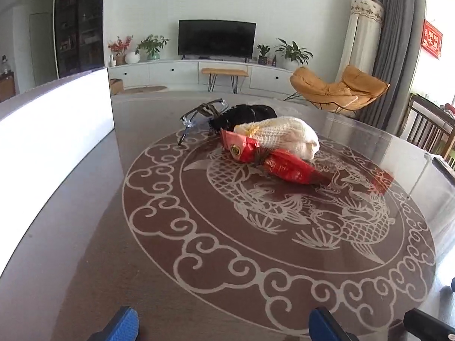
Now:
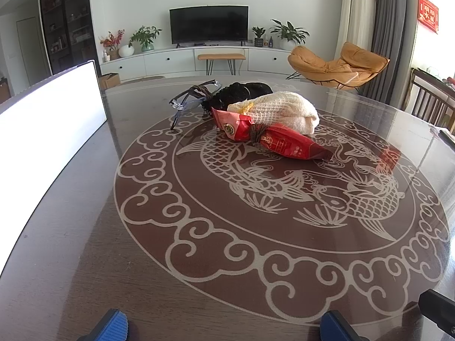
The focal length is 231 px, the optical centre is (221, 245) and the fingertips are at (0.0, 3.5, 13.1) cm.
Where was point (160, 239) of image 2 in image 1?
[168, 251]
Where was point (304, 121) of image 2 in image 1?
[305, 147]
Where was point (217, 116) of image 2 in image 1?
[225, 137]
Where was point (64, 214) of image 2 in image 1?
[71, 218]
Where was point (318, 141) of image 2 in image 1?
[317, 167]
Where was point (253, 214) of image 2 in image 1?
[255, 233]
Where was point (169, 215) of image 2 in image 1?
[176, 229]
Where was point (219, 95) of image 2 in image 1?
[226, 115]
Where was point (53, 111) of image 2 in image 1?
[66, 114]
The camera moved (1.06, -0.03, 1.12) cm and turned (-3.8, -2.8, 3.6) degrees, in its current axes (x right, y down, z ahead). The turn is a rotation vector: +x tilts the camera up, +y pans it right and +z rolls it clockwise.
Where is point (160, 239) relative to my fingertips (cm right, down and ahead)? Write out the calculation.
Match in image 1: (168, 251)
Lens distortion: small
Without the rotation = (168, 251) rotated by (3.8, 2.8, -3.6) degrees = (180, 239)
Disparity in x = 180 − 160 = 20 px
Pixels from centre = 180 − 221 = -41 px
Depth = (focal length × move right − pixels from centre × move ahead) / disparity = (231 × 1.06 − (-41) × 1.12) / 20 = (244.86 − (-45.92)) / 20 = 290.78 / 20 = 14.5 cm
Right of the camera = (x − centre x) × depth / focal length = (160 − 221) × 14.5 / 231 = -3.8 cm
Down from the camera = (y − centre y) × depth / focal length = (239 − 245) × 14.5 / 231 = -0.4 cm
Offset = (right, down, depth) − fingertips = (-3.8, -0.4, 14.5) − (0.0, 3.5, 13.1) = (-3.8, -3.9, 1.4) cm
Between the fingers? no
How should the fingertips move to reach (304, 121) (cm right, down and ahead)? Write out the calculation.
Match in image 1: (305, 147)
Lens distortion: too large to triangulate
Estimated depth ≈ 21.6 cm
Right of the camera ≈ 9.1 cm
Down from the camera ≈ -13.7 cm
Offset = (right, down, depth) − fingertips = (9.1, -13.7, 21.6) − (0.0, 3.5, 13.1) = (9.1, -17.2, 8.5) cm
Between the fingers? no
